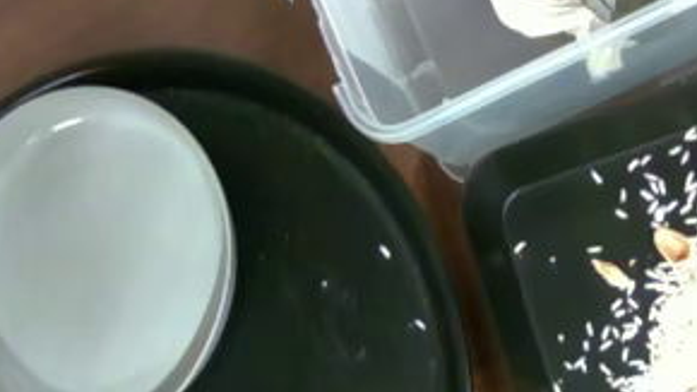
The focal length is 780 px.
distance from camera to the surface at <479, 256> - 0.347 meters
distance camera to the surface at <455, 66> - 0.384 meters
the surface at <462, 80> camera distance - 0.381 meters
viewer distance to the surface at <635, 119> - 0.332 meters
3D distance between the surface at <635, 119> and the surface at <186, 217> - 0.234 meters
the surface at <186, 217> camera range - 0.428 meters
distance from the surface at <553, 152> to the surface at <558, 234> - 0.038 meters
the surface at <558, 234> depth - 0.350 meters
